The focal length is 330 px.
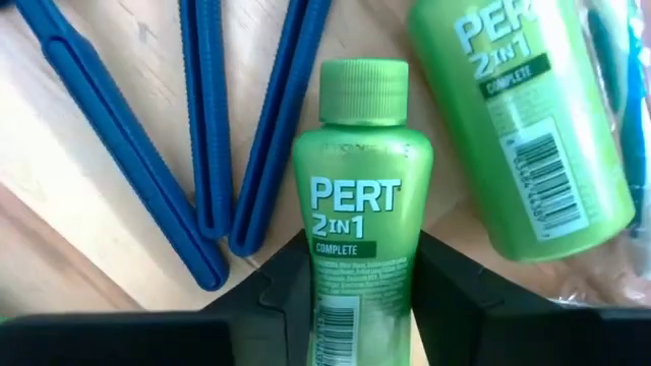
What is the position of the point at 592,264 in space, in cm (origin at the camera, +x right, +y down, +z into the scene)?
(8.2, 2.5, 10.4)

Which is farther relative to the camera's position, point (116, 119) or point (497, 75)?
point (116, 119)

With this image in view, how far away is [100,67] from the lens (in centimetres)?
9.5

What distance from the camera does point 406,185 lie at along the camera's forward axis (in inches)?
2.96

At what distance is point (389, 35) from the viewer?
0.312 ft

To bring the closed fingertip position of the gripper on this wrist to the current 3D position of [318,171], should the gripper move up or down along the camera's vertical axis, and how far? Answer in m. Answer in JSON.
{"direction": "up", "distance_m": 0.022}

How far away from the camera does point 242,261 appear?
0.110 metres

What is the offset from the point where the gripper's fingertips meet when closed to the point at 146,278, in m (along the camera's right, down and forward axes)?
(-0.073, 0.013, 0.001)

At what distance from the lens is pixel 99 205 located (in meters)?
0.105

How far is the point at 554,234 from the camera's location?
0.082m

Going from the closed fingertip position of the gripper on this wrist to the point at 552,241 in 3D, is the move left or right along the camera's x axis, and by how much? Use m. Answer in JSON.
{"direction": "right", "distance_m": 0.045}

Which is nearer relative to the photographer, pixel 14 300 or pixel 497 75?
pixel 497 75

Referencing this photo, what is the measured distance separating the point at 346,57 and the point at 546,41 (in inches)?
1.95

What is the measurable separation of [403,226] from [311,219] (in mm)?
22

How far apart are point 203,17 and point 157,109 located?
3.1 centimetres

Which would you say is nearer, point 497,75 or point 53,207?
point 497,75

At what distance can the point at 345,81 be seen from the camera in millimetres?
74

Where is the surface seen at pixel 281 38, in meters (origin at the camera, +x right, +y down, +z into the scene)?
(-0.014, -0.040, 0.090)

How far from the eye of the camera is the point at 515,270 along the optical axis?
10.8cm

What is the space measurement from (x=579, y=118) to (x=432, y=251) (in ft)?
0.151

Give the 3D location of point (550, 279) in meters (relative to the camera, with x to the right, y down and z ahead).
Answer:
(0.072, 0.031, 0.109)

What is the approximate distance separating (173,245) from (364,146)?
7.1 cm

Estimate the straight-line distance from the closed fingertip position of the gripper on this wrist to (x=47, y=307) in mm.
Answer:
110

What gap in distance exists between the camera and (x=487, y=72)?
0.076m

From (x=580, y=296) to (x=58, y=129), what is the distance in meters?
0.174
